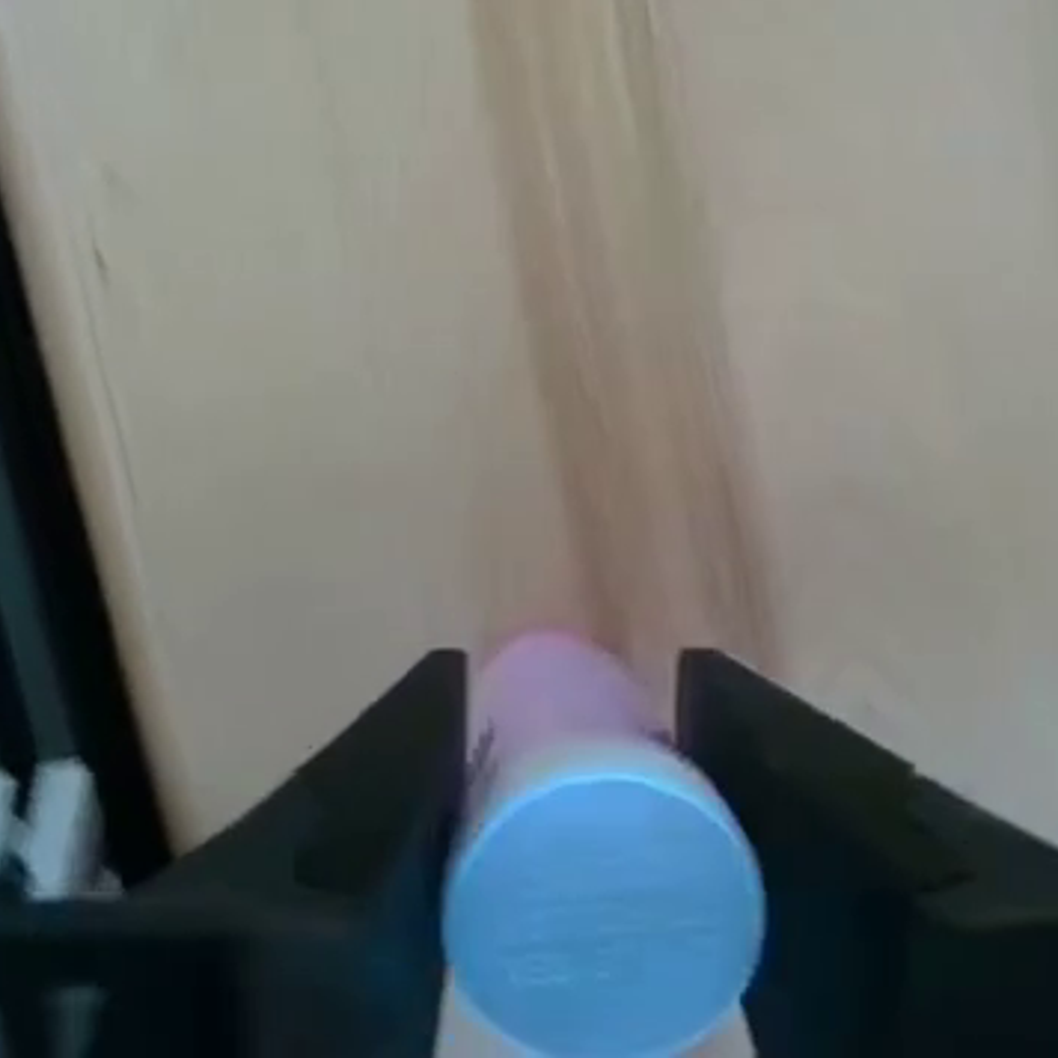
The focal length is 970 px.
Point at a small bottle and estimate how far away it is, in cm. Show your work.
Location: (598, 851)
Edge pixels: (456, 844), (750, 844)
Size in pixels = 750 - 456 = 294 px
Physical size ≈ 2.2 cm
Distance = focal length * physical size / size in pixels = 970 * 2.2 / 294 = 7.3 cm
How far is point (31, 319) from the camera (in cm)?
14.7
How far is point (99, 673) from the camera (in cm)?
15.0
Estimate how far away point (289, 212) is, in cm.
13.7
